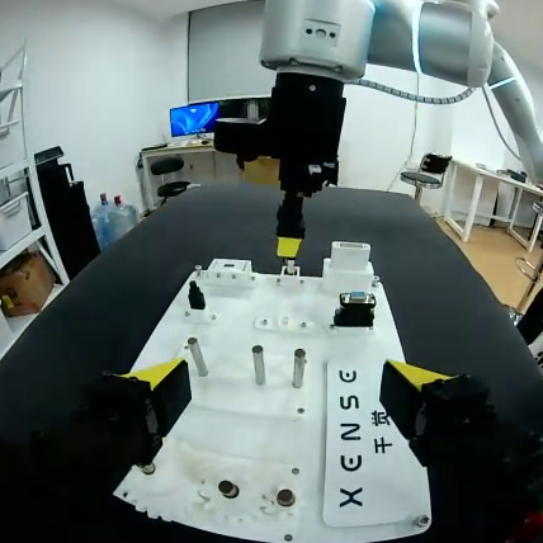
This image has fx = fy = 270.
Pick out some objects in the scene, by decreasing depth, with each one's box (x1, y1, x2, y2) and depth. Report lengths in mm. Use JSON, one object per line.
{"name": "white desk", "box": [136, 141, 240, 208], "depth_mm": 2890}
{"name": "computer monitor", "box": [170, 103, 219, 137], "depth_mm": 2613}
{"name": "black office chair", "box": [150, 157, 190, 204], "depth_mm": 2021}
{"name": "black office chair", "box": [400, 154, 452, 204], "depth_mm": 1938}
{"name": "metal peg", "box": [188, 337, 208, 377], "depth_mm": 185}
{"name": "metal peg", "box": [252, 345, 265, 386], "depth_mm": 181}
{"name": "metal peg", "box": [293, 349, 307, 388], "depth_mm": 177}

